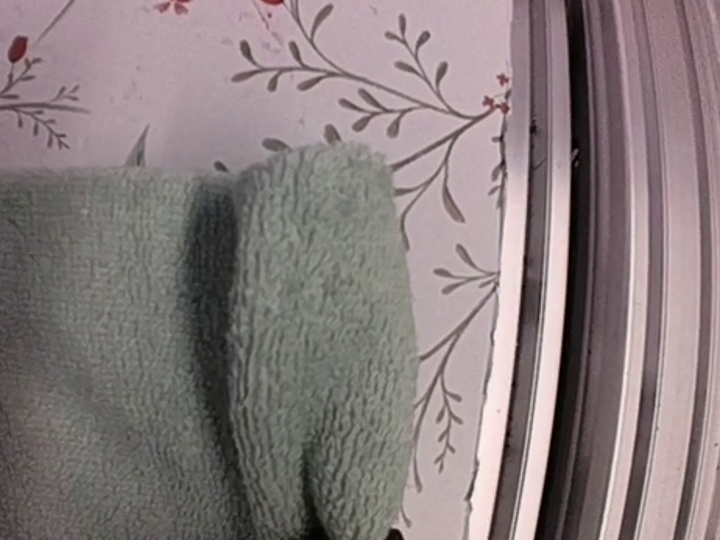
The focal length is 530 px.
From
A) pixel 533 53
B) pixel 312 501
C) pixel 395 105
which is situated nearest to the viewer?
pixel 312 501

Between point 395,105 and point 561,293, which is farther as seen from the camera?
point 561,293

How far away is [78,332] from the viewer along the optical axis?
0.105 metres

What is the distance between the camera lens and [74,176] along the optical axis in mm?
109

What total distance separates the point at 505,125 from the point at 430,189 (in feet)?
0.110

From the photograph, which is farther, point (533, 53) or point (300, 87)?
point (533, 53)

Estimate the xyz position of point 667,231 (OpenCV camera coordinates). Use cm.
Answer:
(10.7, -1.4, 16.4)

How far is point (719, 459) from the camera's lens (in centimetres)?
15.8

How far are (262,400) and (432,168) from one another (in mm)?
79

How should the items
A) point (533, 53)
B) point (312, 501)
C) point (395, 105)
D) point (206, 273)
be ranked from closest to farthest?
1. point (312, 501)
2. point (206, 273)
3. point (395, 105)
4. point (533, 53)

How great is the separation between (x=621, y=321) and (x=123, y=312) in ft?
0.468

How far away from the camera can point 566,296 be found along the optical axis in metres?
0.168

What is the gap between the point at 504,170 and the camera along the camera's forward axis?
146 millimetres

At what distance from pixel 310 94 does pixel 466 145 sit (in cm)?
4.5

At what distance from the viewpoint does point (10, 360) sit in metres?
0.100

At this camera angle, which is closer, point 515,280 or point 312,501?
point 312,501

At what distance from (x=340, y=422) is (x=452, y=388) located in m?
0.048

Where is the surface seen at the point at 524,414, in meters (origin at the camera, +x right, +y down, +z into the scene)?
(0.050, 0.043, 0.151)

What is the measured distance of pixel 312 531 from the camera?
88 mm

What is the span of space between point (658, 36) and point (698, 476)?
0.565 feet

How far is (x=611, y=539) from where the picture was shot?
0.141m

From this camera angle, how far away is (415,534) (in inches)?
4.89

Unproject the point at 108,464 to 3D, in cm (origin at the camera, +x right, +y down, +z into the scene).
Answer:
(-5.6, 4.3, 10.4)
